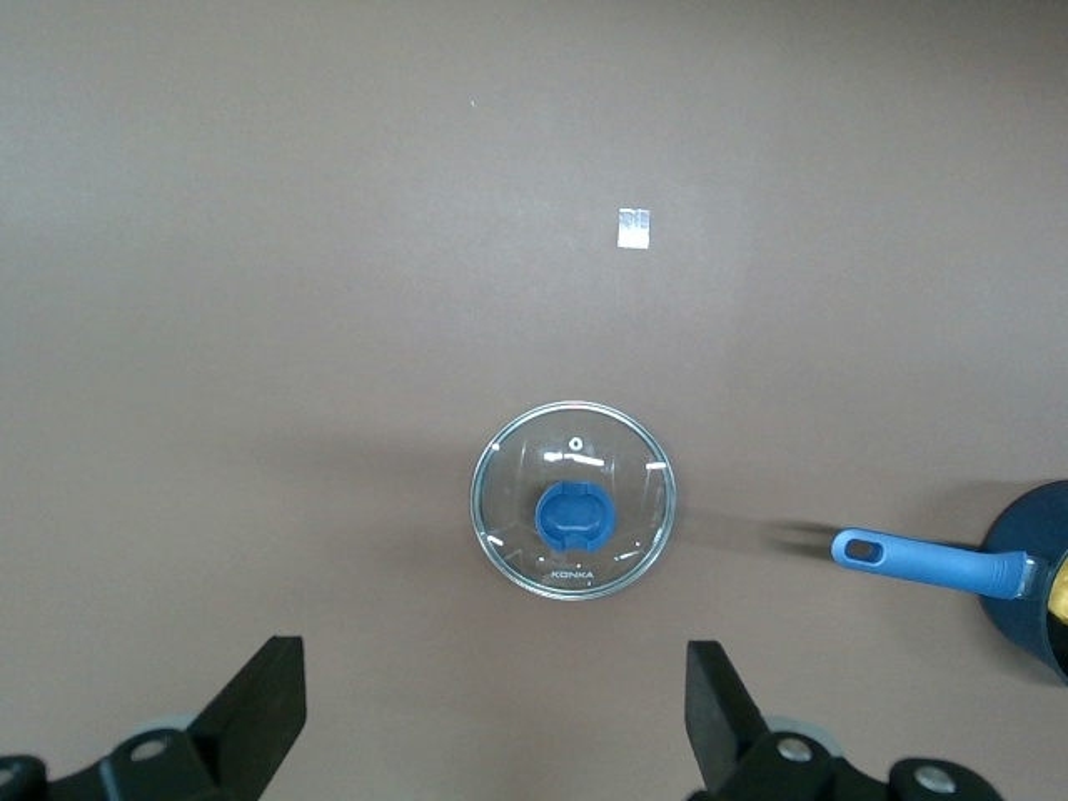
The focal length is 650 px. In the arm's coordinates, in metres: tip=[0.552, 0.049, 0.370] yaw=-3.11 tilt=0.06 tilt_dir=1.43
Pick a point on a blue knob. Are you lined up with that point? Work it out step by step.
Blue knob: pixel (576, 509)
Going straight down, the gripper lands at: (531, 415)
Offset right in the image ≈ 0.034 m
Offset up in the image ≈ -0.069 m
Image right, in the arm's axes = (cos(yaw), sin(yaw)) = (cos(-3.11), sin(-3.11)) = (-1.000, -0.032)
Image up, in the arm's axes = (-sin(yaw), cos(yaw)) = (0.032, -1.000)
Move = offset right × image right + offset up × image up = 0.034 × (-1.000, -0.032) + (-0.069) × (0.032, -1.000) = (-0.036, 0.068) m
Goal = tip + move = (0.552, 0.049) + (-0.036, 0.068) = (0.516, 0.117) m
Length of the move = √((-0.036)² + 0.068²) = 0.077 m
Lined up (within 0.02 m)? 0.077 ≥ 0.02, so no
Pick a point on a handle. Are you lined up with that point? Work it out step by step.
Handle: pixel (858, 549)
Going straight down, the gripper lands at: (531, 415)
Offset right in the image ≈ 0.239 m
Offset up in the image ≈ -0.093 m
Image right, in the arm's axes = (cos(yaw), sin(yaw)) = (cos(-3.11), sin(-3.11)) = (-1.000, -0.032)
Image up, in the arm's axes = (-sin(yaw), cos(yaw)) = (0.032, -1.000)
Move = offset right × image right + offset up × image up = 0.239 × (-1.000, -0.032) + (-0.093) × (0.032, -1.000) = (-0.242, 0.085) m
Goal = tip + move = (0.552, 0.049) + (-0.242, 0.085) = (0.310, 0.134) m
Length of the move = √((-0.242)² + 0.085²) = 0.256 m
Lined up (within 0.02 m)? 0.256 ≥ 0.02, so no
